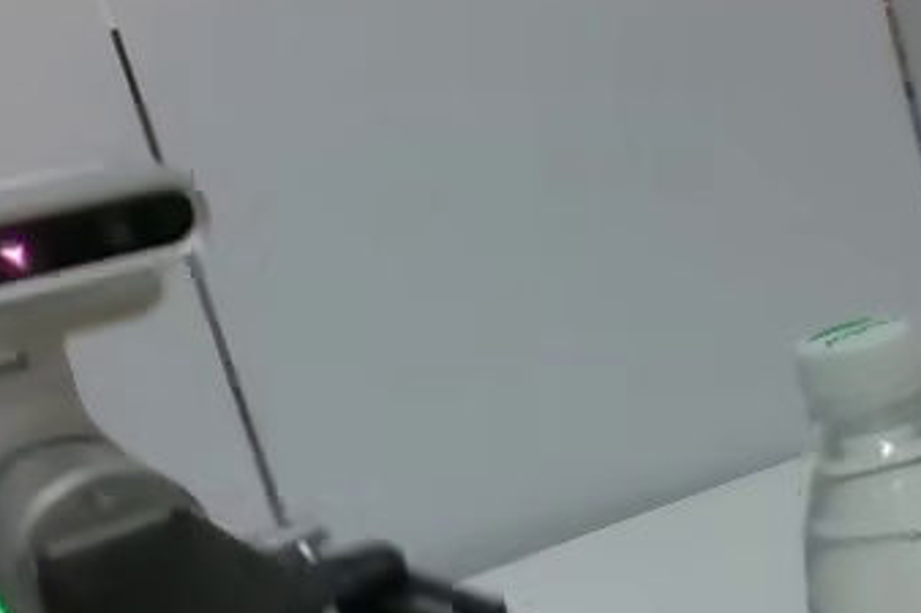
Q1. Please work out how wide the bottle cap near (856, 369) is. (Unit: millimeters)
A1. 29 millimeters.

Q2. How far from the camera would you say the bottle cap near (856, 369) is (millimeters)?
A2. 407 millimeters.

